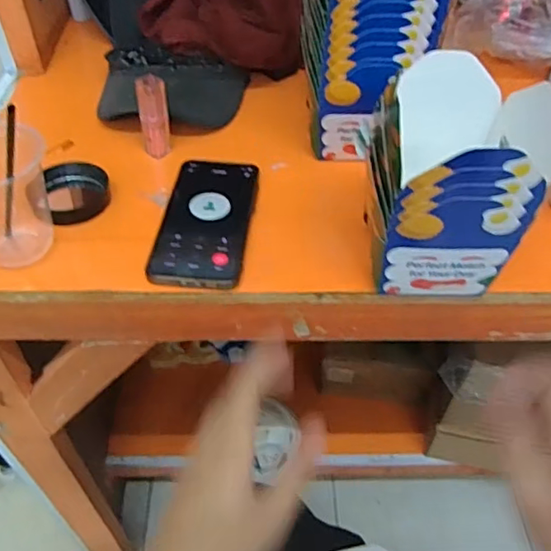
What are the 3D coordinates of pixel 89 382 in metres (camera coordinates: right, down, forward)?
(-0.186, 0.107, 0.555)

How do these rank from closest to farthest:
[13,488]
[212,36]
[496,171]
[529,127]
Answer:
[496,171], [529,127], [212,36], [13,488]

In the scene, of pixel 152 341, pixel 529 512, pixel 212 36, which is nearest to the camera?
pixel 529 512

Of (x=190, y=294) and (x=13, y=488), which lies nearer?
(x=190, y=294)

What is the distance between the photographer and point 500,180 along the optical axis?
0.35 metres

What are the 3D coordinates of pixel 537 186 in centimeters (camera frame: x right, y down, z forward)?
(17.0, -5.8, 36.0)

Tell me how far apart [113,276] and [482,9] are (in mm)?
569

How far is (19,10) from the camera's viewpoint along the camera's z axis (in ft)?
2.01

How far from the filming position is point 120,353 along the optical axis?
523mm

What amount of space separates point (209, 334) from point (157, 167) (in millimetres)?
183

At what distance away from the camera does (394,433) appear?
3.539 ft

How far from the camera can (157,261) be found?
465mm

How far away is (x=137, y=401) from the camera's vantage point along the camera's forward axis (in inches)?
43.91

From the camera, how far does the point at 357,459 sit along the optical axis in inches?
43.14

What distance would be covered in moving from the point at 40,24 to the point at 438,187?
21.22 inches

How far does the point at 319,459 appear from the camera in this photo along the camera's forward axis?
1109 millimetres

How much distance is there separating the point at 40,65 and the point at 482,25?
1.810 ft

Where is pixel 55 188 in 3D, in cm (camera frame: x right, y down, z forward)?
(-20.8, -8.2, 52.4)

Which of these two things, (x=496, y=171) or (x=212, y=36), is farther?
(x=212, y=36)

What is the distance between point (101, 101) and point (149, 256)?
10.09 inches

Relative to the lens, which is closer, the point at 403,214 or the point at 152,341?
the point at 403,214

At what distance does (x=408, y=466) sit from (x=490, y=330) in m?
0.65

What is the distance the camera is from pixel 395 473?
1070 millimetres
